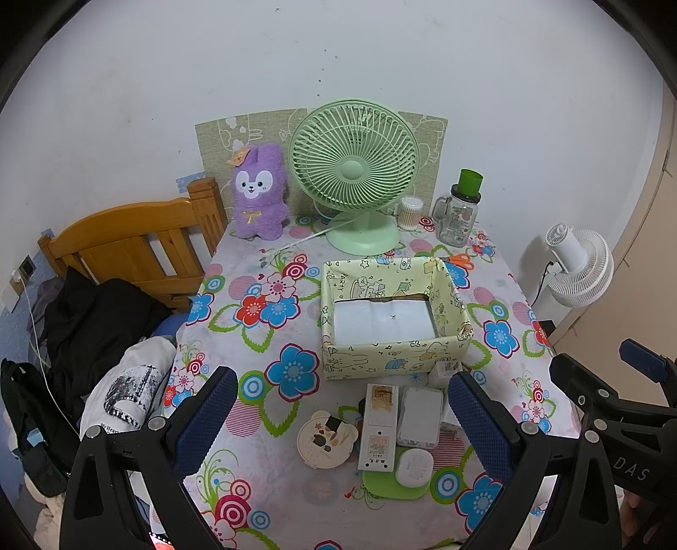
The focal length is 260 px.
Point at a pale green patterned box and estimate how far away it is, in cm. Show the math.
Pixel: (349, 279)
Edges: (392, 262), (399, 374)
Size in pixels = sqrt((399 - 392)^2 + (374 - 262)^2) = 112 px
True size ≈ 17.6 cm
Depth = focal length * true size / size in pixels = 260 * 17.6 / 112 = 40.9 cm
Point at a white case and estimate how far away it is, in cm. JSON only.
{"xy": [379, 428], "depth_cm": 30.4}
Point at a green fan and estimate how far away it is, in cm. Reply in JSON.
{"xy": [353, 151], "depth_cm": 35.9}
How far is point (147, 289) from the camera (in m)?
0.80
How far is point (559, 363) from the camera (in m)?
0.11
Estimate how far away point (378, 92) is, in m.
0.45
